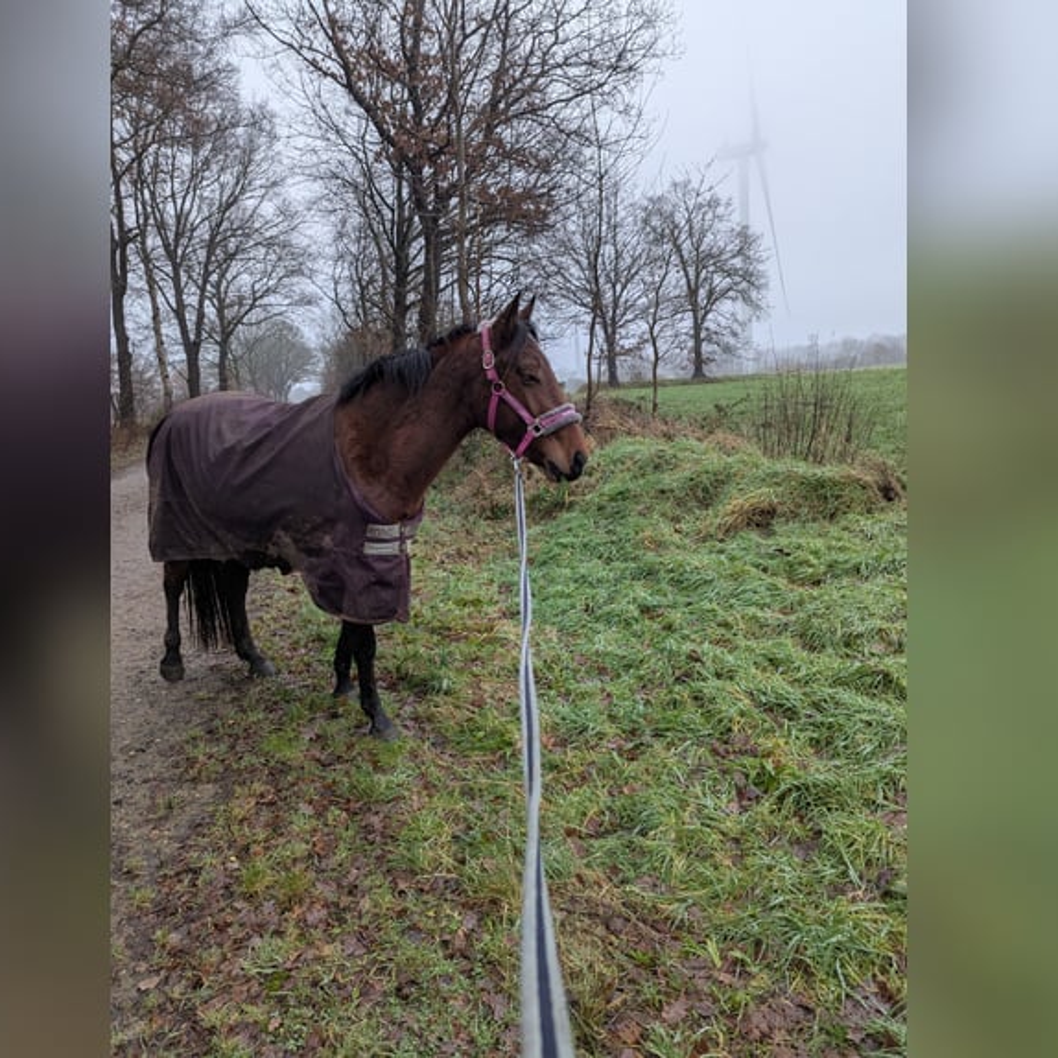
what is distance of the horse blanket @ (275, 504) to the camera
1. 0.75 m
2. 1.47 m
3. 2.86 m
=> 3. 2.86 m
Estimate the distance that separates the horse blanket @ (275, 504) and the horse @ (341, 487).
1. 0.56 m
2. 0.31 m
=> 2. 0.31 m
Say the depth of the horse @ (341, 487).
1. 5.77 m
2. 12.20 m
3. 2.73 m
4. 25.77 m
=> 3. 2.73 m
